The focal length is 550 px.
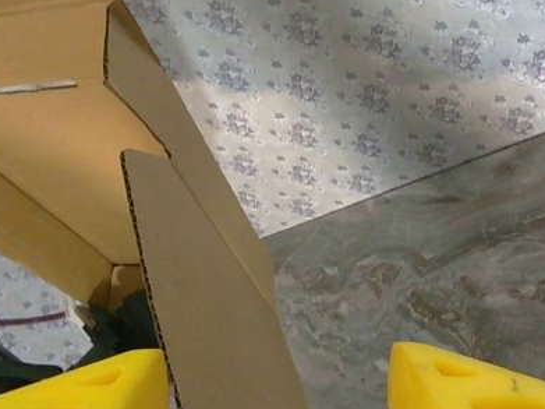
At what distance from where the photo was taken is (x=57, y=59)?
0.27 metres

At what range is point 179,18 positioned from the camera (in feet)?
1.93

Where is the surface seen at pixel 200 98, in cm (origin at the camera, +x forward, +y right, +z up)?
(69.0, -9.3, 13.6)

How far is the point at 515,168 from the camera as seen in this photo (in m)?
0.66

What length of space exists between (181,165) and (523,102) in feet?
1.65

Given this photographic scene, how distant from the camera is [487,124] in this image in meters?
0.66

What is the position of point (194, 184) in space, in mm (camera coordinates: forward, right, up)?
(259, -37, 10)

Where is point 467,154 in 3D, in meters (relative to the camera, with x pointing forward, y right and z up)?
(0.706, 0.254, 0.066)

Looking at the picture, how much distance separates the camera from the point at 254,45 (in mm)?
604

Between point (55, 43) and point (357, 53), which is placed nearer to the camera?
point (55, 43)

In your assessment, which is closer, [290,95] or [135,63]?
[135,63]

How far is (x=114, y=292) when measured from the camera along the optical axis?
1.652 feet

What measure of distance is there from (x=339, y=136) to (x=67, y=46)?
49.5 cm

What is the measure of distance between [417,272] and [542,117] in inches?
9.39

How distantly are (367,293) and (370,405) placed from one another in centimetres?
14.3

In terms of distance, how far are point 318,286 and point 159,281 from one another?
62.6 cm

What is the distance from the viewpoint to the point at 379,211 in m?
0.79

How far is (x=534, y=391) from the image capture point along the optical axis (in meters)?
0.07

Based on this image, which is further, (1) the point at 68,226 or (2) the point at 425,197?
(2) the point at 425,197

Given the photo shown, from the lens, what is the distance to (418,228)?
2.364 ft

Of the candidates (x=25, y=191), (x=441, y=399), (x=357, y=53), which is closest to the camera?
(x=441, y=399)

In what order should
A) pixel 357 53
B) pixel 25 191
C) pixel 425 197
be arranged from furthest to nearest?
pixel 425 197 > pixel 357 53 > pixel 25 191

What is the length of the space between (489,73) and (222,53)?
0.30 meters
